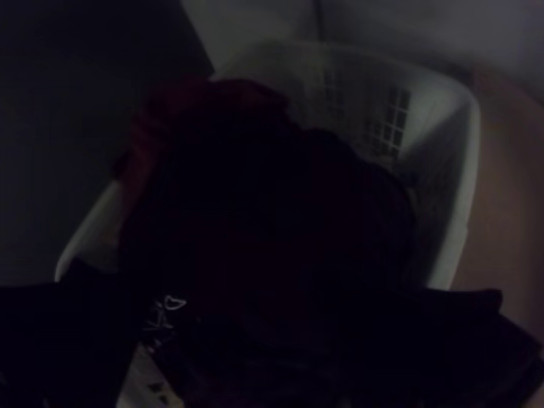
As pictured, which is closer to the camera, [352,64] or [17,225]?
[352,64]

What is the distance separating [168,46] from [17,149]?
0.67m

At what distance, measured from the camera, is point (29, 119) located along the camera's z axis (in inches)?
20.11

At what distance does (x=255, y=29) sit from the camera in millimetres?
727

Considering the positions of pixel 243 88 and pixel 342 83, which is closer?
pixel 243 88

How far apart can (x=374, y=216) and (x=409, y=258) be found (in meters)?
0.07

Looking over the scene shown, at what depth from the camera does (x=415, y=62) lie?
0.49 meters

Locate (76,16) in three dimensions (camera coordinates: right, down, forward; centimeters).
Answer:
(-57.5, -60.6, 47.7)

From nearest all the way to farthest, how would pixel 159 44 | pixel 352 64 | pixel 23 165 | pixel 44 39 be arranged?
pixel 352 64, pixel 44 39, pixel 23 165, pixel 159 44

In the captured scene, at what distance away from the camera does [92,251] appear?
0.30 meters

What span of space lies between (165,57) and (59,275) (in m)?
0.89

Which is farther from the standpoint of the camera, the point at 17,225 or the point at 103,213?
the point at 17,225

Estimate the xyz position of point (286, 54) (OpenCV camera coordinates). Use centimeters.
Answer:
(3.6, -27.2, 42.3)

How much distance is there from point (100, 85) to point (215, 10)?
0.49 metres

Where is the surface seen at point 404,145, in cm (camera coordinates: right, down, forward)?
(23.3, -10.0, 40.3)

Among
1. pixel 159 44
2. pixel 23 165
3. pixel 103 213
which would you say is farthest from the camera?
pixel 159 44

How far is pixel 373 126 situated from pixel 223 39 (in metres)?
0.75

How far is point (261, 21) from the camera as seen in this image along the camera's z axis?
68.2 cm

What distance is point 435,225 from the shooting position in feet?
0.78

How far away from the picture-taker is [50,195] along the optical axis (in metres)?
0.67

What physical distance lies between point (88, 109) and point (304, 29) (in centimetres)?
74.1

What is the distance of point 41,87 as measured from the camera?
1.648 feet

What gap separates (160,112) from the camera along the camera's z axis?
25.2cm
